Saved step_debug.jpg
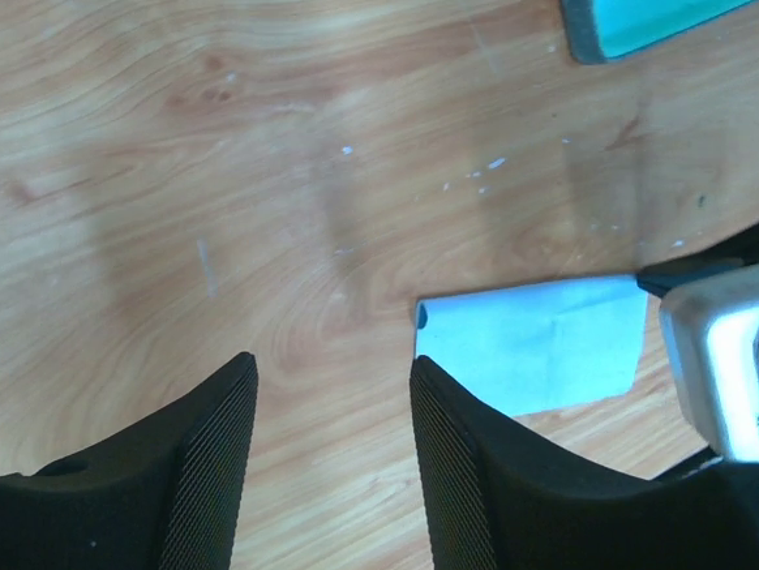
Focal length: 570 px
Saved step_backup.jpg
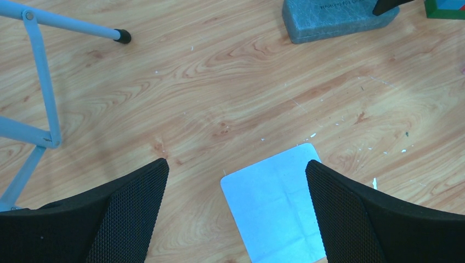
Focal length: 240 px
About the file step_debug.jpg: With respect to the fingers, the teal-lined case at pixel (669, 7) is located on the right.
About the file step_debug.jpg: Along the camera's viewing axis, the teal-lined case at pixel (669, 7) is 0.256 metres out.
